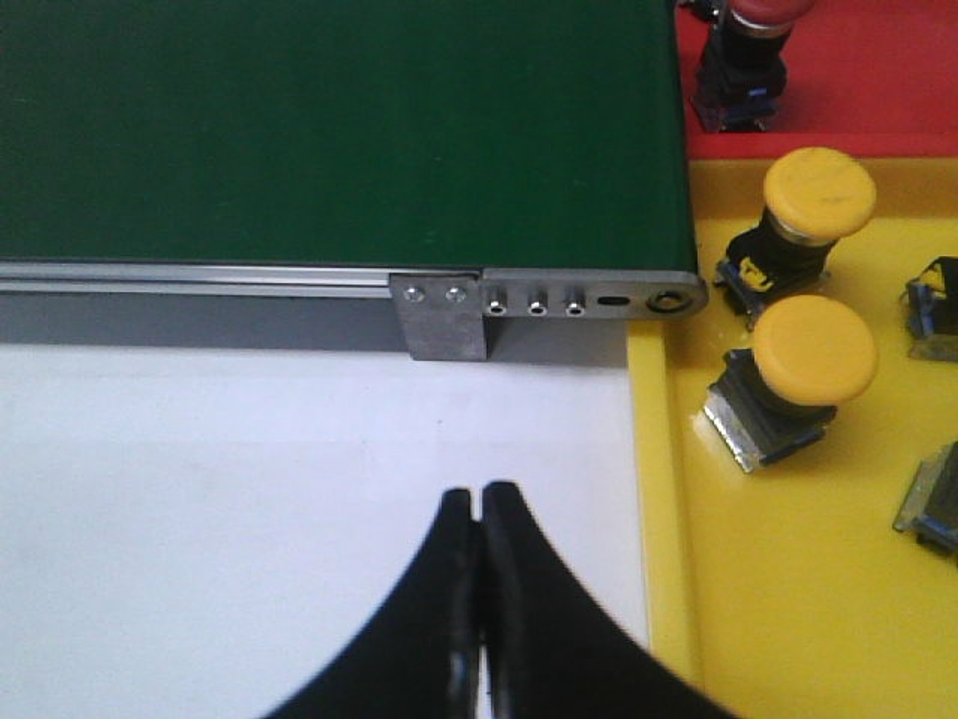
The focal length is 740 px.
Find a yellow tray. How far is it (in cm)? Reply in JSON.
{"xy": [797, 607], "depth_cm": 27.3}
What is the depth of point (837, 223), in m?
0.257
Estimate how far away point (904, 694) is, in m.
0.258
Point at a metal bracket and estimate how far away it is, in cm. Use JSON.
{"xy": [437, 306], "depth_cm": 28.1}
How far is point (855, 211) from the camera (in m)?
0.258
